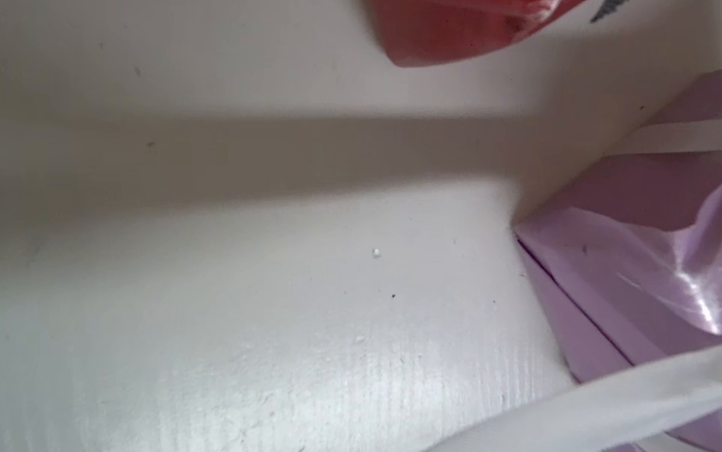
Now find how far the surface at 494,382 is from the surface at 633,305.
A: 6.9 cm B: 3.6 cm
A: 6.9 cm

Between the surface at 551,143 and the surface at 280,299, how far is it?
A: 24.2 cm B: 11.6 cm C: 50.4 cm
B: 11.6 cm

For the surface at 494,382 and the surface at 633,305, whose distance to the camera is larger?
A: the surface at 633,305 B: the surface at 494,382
B: the surface at 494,382

